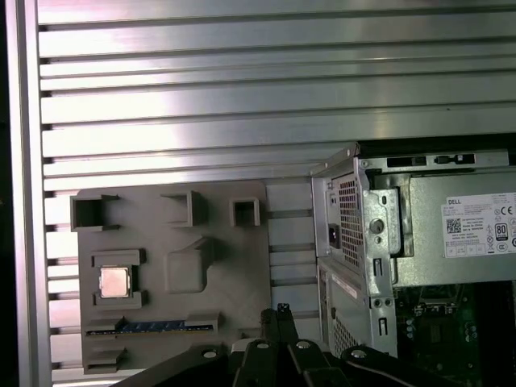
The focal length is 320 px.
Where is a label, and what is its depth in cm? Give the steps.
Pixel: (479, 222)
Opposite edges: (478, 195), (482, 255)
Size in pixels = √((482 - 478)² + (255 - 195)²) = 60 px
Physical size ≈ 4.3 cm
Depth = focal length × physical size / size in pixels = 320 × 4.3 / 60 = 22.9 cm
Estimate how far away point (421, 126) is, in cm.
38.7
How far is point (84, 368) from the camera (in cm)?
33.7
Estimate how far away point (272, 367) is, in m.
0.094
